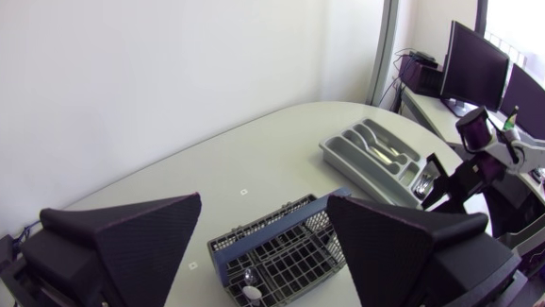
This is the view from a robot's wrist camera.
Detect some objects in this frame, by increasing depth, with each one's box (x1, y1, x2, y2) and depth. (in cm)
gray cutlery tray: [320, 118, 427, 208]; 61.5 cm
black desktop computer: [399, 54, 442, 97]; 100.4 cm

